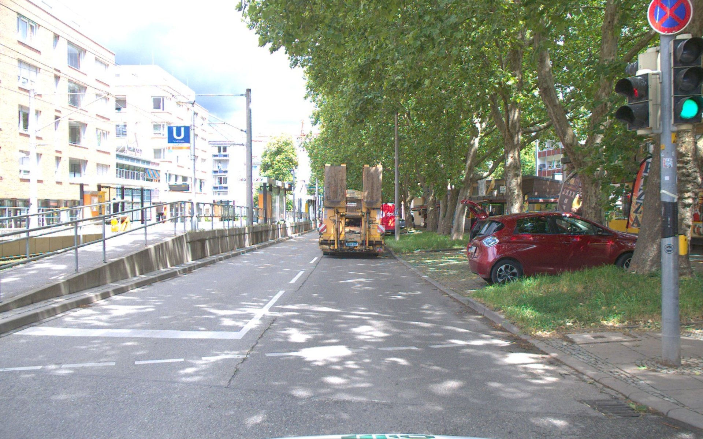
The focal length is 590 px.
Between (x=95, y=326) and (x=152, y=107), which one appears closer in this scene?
(x=95, y=326)

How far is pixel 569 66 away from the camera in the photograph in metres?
11.4

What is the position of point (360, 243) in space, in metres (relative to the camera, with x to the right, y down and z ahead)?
(0.14, 0.99, 22.66)

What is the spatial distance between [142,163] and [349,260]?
151ft

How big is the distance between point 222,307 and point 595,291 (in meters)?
6.12

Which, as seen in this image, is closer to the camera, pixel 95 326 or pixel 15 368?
pixel 15 368

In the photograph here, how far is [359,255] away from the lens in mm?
24756

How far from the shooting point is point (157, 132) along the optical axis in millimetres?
67251

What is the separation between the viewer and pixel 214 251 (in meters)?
20.7

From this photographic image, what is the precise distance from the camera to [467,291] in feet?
41.5

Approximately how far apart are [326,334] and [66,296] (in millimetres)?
4900

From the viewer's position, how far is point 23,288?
31.2ft

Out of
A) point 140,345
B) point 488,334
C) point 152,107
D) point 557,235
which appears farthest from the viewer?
point 152,107

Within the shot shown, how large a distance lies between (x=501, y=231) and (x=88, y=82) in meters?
43.4

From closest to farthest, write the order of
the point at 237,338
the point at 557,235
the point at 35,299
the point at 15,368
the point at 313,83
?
the point at 15,368 < the point at 237,338 < the point at 35,299 < the point at 557,235 < the point at 313,83

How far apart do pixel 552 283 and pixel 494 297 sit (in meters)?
1.20

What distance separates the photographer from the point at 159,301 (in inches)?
426

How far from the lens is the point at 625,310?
832 cm

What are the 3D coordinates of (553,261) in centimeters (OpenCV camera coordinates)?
(416, 92, 1252)

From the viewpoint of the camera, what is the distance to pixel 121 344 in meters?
7.10

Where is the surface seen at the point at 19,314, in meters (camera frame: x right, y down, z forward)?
(-4.71, 1.32, 8.26)

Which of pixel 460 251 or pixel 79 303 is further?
pixel 460 251

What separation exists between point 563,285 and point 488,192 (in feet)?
123
